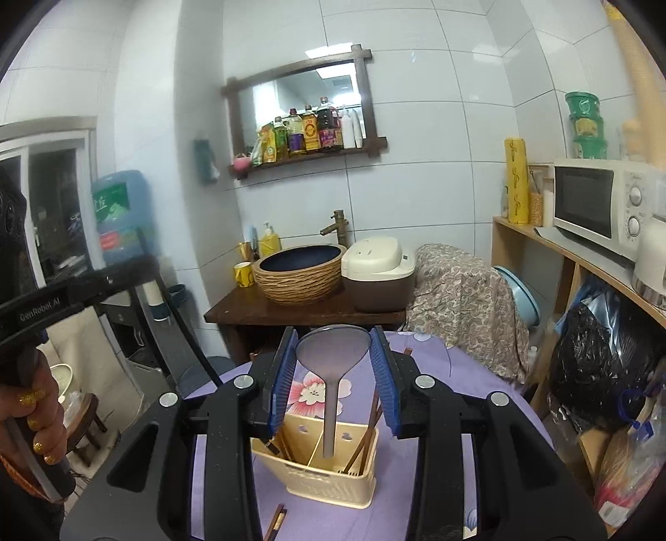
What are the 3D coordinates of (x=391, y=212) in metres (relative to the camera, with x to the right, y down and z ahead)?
(0.269, -0.258, 1.149)

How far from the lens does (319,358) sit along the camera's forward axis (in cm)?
11.7

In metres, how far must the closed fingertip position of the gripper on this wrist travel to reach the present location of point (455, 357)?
0.51

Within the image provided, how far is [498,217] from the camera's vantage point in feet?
3.34

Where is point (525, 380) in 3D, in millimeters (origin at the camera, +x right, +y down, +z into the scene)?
(769, 450, 744)

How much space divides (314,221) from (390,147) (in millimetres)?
503

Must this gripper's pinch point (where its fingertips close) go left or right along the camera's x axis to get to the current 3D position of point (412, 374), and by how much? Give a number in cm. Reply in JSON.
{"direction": "right", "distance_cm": 2.8}

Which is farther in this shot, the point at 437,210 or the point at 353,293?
the point at 437,210

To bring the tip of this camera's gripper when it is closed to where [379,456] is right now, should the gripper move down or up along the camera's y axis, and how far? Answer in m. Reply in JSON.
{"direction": "down", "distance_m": 0.273}

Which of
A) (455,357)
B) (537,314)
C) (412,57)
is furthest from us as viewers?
(412,57)

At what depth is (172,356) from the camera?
0.92 meters

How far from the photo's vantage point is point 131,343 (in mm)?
866

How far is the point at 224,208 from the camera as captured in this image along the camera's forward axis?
1.15m

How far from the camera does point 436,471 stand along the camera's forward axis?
0.142 feet

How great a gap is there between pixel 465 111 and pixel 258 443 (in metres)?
1.35

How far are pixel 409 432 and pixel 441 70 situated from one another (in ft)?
4.43

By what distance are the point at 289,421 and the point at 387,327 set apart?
567 millimetres

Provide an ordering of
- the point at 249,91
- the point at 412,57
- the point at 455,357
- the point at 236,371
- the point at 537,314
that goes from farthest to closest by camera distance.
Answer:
the point at 249,91 > the point at 412,57 > the point at 537,314 > the point at 236,371 > the point at 455,357

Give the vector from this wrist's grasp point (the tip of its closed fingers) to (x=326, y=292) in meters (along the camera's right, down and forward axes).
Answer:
(-0.029, 0.051, 0.799)

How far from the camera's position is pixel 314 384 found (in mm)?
528

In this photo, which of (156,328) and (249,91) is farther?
(249,91)

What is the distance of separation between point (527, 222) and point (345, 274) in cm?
79.3

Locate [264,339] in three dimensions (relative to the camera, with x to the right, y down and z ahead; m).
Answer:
(-0.343, 0.353, 1.208)

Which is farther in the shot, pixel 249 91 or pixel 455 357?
pixel 249 91

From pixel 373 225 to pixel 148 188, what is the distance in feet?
3.47

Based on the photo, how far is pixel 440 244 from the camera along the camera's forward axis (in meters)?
1.15

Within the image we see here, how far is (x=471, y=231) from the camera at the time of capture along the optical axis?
110.1cm
